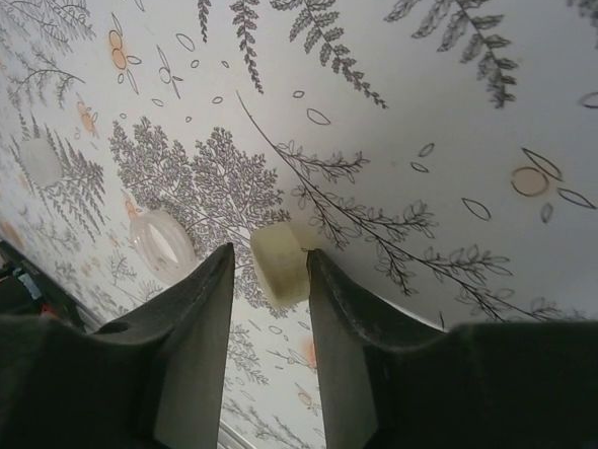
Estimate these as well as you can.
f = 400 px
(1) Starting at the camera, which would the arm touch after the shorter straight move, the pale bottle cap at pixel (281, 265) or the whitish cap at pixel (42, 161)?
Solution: the pale bottle cap
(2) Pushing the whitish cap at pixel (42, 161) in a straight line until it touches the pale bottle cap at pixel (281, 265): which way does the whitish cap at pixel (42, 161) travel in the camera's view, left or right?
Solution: right
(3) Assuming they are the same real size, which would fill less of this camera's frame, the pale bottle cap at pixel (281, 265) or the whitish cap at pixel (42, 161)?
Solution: the whitish cap
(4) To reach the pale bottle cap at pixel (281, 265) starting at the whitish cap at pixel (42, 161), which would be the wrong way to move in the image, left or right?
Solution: left
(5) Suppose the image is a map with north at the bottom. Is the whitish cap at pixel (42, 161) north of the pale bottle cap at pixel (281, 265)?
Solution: no
